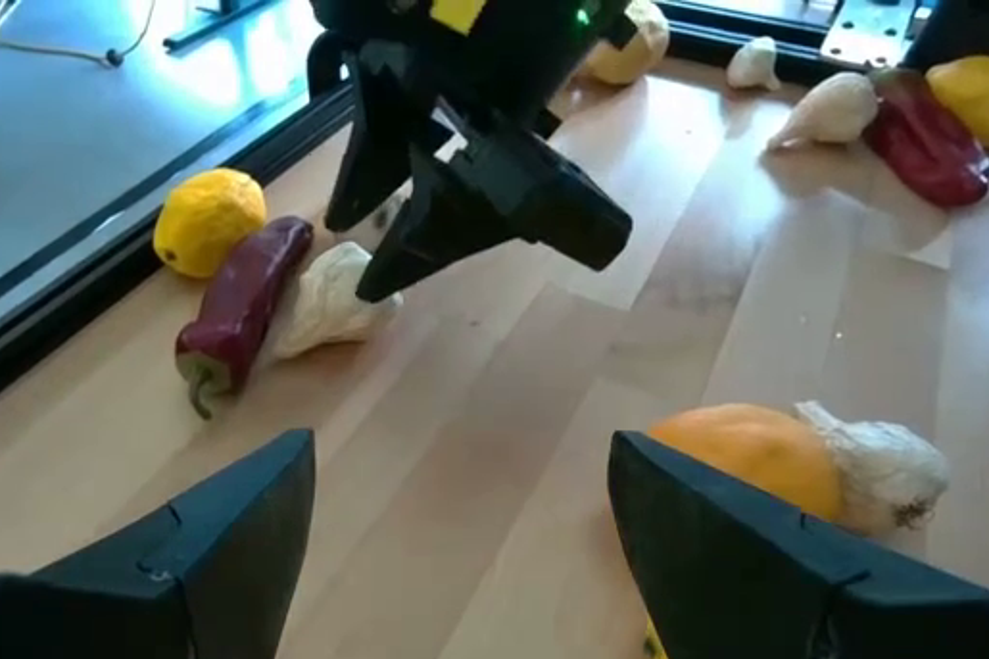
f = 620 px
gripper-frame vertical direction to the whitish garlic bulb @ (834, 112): up
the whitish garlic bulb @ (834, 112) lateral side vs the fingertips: right
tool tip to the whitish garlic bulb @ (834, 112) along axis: 343 millimeters
